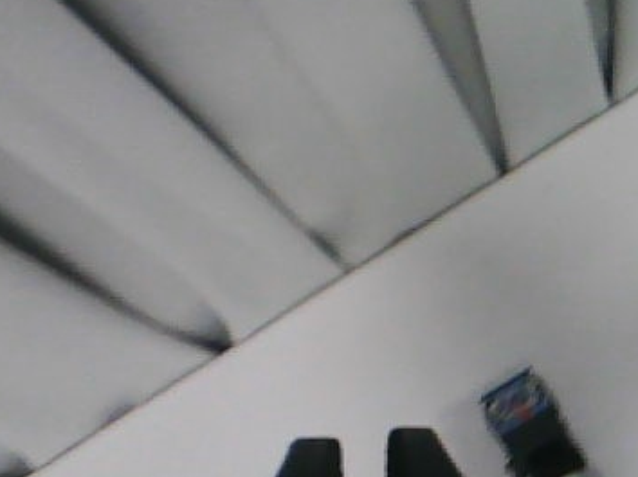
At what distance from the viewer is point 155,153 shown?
39.5 centimetres

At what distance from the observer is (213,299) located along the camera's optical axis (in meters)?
0.514

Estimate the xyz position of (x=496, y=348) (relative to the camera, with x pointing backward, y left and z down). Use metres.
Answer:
(-0.514, -0.104, 0.065)

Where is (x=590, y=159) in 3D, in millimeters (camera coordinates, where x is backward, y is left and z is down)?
(-540, -169, -49)

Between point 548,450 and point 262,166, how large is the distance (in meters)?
0.208

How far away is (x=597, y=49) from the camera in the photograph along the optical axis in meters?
0.486

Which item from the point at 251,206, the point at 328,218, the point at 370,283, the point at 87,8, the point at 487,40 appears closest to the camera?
the point at 87,8

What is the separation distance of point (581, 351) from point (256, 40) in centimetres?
25.7

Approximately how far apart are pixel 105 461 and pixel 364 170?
0.880 feet

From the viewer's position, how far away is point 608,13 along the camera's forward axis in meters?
0.475

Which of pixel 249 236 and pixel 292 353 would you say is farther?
pixel 292 353

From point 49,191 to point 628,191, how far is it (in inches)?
12.80

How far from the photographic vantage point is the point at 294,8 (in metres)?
0.358

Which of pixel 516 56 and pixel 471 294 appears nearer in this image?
pixel 516 56

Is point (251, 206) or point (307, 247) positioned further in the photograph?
point (307, 247)

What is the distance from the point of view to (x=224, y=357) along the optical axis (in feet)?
1.925

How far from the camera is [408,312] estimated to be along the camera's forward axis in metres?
0.548

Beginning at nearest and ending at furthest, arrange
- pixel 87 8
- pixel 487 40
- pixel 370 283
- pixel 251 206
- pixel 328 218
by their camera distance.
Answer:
pixel 87 8 < pixel 487 40 < pixel 251 206 < pixel 328 218 < pixel 370 283

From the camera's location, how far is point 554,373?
49.2 cm

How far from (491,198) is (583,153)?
0.209 feet

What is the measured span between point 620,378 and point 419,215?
6.15 inches

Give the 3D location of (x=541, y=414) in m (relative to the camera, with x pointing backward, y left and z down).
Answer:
(-0.459, -0.117, 0.093)

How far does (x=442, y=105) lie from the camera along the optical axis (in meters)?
0.460
